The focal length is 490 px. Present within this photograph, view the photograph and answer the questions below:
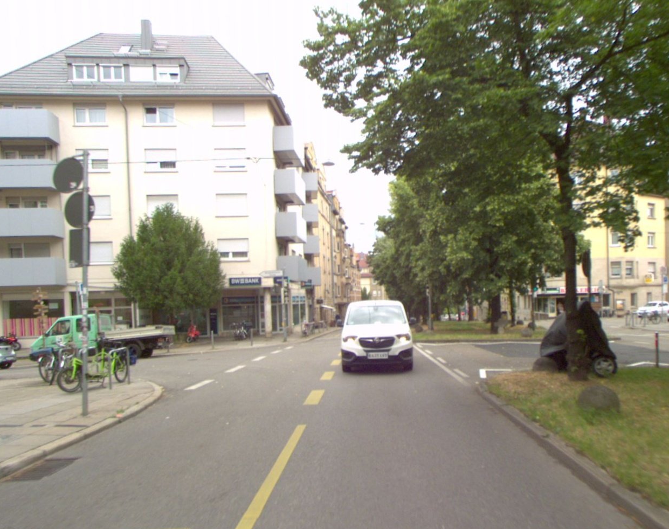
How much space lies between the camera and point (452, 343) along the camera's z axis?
20.7 metres

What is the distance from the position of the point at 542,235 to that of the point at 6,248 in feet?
101

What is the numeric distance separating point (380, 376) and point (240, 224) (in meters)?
22.1

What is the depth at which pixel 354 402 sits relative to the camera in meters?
8.69

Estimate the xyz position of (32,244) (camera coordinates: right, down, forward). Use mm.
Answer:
(-18407, -1095, 31566)

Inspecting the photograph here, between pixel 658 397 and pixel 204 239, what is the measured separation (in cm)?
2677

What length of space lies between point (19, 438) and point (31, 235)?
2691cm

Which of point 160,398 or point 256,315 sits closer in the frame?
point 160,398

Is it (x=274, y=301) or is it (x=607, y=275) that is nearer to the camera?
(x=274, y=301)

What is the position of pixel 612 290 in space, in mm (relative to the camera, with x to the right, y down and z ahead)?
(29735, 2821, 50710)

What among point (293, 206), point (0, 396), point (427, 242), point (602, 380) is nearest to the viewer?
point (602, 380)

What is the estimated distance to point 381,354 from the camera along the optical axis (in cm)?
1232

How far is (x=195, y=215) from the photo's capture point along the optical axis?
105 feet

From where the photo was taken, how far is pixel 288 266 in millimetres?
33196

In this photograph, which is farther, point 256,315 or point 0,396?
point 256,315

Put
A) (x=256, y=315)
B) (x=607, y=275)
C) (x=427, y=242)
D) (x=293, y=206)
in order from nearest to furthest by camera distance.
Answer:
(x=427, y=242) → (x=256, y=315) → (x=293, y=206) → (x=607, y=275)

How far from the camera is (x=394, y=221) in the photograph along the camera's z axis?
31.1 metres

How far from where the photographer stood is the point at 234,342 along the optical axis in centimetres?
2871

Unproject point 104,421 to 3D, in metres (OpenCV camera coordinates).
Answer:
(-3.68, 2.54, 7.91)

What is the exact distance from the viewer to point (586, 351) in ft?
28.0

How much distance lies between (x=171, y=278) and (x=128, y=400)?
17234 mm

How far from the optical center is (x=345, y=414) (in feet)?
25.2

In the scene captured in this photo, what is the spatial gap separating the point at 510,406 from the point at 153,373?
11947 millimetres
